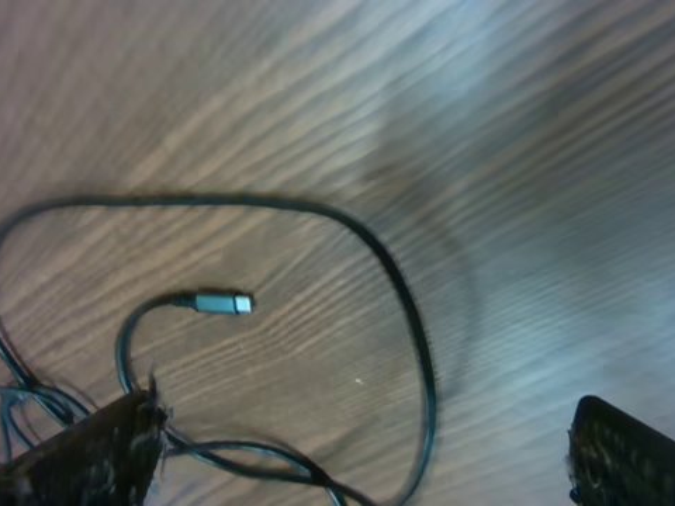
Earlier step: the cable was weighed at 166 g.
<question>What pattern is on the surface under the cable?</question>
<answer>Streaky wood grain</answer>
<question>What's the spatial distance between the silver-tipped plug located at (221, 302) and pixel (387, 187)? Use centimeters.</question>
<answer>10.4 centimetres</answer>
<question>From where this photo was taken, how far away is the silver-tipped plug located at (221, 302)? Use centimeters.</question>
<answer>22.7 centimetres</answer>
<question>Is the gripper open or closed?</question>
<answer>The gripper is open.</answer>
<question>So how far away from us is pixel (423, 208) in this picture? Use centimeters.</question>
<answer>17.4 centimetres</answer>
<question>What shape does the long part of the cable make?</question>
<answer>It curves round in a wide, open loop.</answer>
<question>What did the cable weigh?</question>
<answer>166 g</answer>
